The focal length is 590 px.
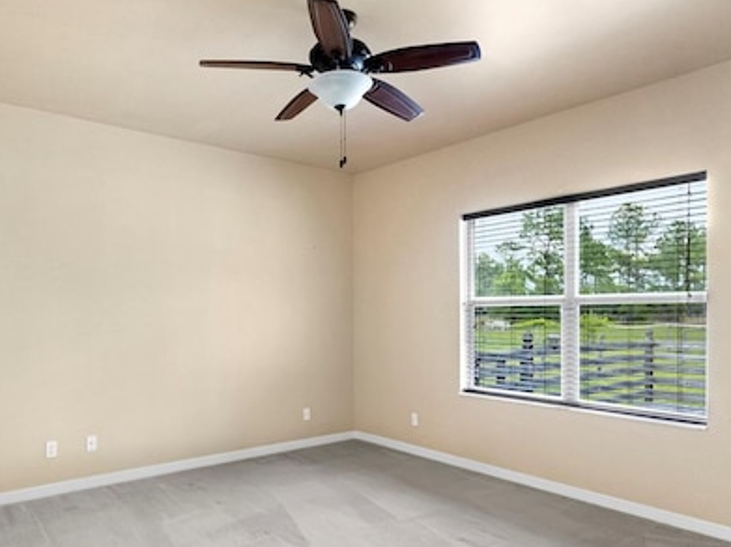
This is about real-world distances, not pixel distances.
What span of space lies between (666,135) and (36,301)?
14.2 feet

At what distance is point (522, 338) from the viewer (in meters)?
4.67

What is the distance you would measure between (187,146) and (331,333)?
2.25m

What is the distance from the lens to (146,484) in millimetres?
4258

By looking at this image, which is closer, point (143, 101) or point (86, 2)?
point (86, 2)

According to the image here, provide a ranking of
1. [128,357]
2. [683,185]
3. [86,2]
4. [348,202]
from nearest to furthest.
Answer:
[86,2]
[683,185]
[128,357]
[348,202]

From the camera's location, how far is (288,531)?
11.2ft

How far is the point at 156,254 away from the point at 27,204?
1.00m

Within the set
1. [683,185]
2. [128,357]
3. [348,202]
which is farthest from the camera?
[348,202]

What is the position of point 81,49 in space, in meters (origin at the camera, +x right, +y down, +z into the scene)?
(-1.54, -1.21, 3.17)

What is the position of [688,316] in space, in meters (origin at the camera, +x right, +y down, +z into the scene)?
(1.98, 0.27, 3.71)

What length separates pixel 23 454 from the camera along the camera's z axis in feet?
12.8

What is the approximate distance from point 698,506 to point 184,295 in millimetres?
3914

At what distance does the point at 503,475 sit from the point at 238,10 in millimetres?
3698

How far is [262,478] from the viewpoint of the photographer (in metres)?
4.48

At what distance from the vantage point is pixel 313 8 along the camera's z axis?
222cm

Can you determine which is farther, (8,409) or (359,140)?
(359,140)

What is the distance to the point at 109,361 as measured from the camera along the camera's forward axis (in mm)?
4337

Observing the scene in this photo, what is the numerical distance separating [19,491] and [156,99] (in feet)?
9.36

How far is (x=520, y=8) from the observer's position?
2887mm

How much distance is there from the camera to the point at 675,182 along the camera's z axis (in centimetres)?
377

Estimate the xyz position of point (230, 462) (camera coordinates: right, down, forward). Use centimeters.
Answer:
(-118, 165, 494)
